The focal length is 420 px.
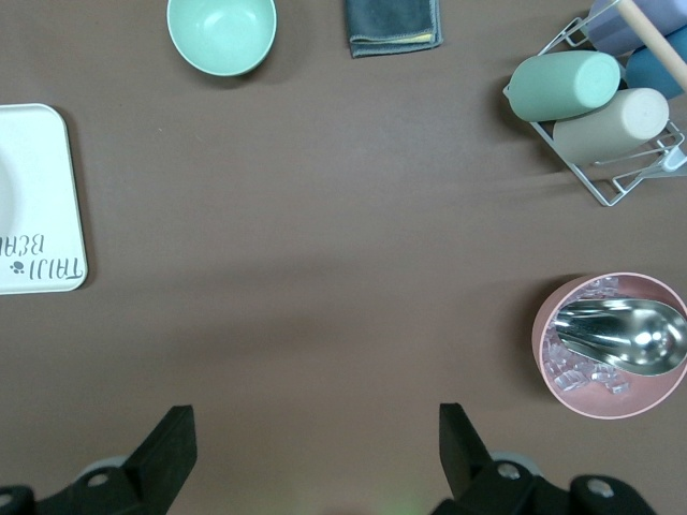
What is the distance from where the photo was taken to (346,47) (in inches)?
22.14

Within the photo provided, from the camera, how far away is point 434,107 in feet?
1.878

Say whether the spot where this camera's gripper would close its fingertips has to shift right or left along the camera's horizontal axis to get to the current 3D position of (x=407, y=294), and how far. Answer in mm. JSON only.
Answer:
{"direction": "right", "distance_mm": 101}

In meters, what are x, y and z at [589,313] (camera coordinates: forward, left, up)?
(0.560, -0.331, -0.074)

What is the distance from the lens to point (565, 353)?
0.582 m

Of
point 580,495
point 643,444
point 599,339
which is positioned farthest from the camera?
point 643,444

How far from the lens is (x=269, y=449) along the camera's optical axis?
2.145ft

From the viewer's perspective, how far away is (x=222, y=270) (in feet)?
2.003

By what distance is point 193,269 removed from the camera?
61.1 centimetres

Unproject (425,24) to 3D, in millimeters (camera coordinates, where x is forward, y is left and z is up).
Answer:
(548, -106, 313)

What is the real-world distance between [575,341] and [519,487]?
0.546m

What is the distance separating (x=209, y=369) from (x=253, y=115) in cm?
38.3

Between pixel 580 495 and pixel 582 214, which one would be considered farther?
pixel 582 214

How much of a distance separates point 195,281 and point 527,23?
587 mm

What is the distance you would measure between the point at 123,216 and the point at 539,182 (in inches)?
23.56

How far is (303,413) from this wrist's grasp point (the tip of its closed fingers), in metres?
0.516

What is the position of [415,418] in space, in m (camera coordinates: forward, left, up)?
(0.642, -0.108, -0.248)

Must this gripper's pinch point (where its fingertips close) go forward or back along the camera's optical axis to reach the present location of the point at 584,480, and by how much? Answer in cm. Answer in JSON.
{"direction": "back", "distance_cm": 6.4}

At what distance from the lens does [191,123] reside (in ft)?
1.901

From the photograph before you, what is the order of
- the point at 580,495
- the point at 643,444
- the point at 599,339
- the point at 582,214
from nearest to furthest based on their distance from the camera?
the point at 580,495 < the point at 599,339 < the point at 582,214 < the point at 643,444

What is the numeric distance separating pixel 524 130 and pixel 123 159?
56.6 cm

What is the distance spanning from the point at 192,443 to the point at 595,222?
619mm

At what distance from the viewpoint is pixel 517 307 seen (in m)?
0.613

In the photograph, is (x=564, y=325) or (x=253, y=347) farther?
(x=253, y=347)

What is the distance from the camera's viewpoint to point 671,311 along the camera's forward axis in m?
0.528

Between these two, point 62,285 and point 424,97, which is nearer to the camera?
point 424,97

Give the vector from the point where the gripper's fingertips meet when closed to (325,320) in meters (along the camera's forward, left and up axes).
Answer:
(0.456, 0.019, -0.031)
